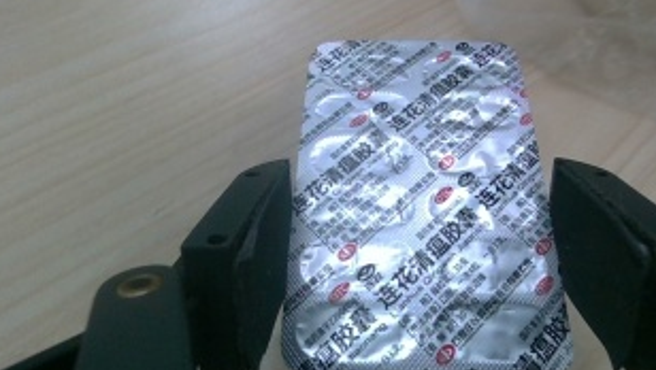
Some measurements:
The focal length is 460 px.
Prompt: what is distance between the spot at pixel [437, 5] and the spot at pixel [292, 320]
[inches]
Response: roughly 6.1 inches

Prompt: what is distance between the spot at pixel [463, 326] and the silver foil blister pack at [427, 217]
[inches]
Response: roughly 0.8 inches

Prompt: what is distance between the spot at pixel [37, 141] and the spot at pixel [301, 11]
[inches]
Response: roughly 4.2 inches

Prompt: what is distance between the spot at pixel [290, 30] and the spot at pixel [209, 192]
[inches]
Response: roughly 3.0 inches

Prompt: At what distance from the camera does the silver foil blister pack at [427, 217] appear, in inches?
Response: roughly 3.6 inches

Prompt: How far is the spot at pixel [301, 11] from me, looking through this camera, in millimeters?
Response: roughly 191 millimeters

